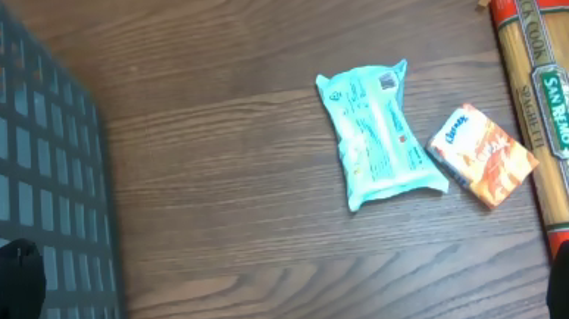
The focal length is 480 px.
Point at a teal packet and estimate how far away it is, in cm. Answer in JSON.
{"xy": [390, 168], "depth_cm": 39.1}
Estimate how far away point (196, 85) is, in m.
0.480
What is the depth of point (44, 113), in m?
0.335
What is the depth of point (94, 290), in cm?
33.9
